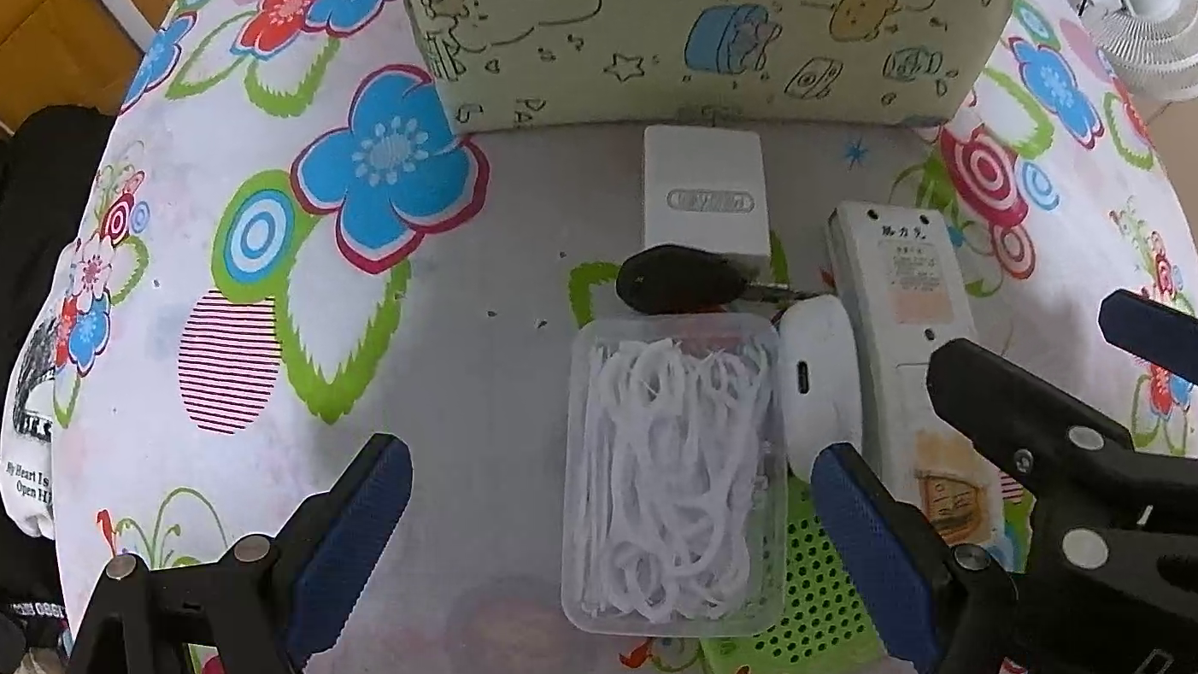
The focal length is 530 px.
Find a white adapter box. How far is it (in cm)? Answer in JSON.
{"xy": [704, 177], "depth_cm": 15.9}
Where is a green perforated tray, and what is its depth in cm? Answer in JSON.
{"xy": [823, 636], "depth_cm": 12.7}
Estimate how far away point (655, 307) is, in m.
0.163
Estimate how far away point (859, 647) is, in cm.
12.5
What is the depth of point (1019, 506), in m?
0.145
